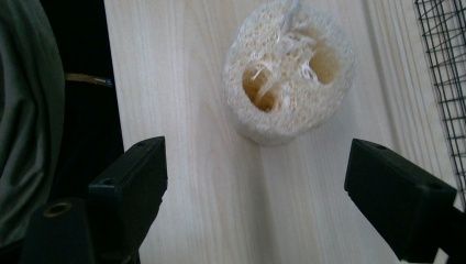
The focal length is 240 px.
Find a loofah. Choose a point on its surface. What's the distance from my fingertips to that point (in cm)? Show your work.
Where the fingertips would meet: pixel (251, 150), depth ≈ 11.2 cm
Loofah: pixel (288, 70), depth ≈ 10.1 cm
Forward = object depth - fingertip depth = 10.1 - 11.2 = -1.1 cm
Right of the fingertips ≈ 1.5 cm
Down from the fingertips ≈ -3.4 cm
Total distance = sqrt(forward^2 + right^2 + down^2) = sqrt((-1.1)^2 + 1.5^2 + (-3.4)^2) = 3.9 cm
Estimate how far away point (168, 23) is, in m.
0.20
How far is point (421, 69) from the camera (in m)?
0.18
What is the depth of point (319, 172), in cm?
18.1
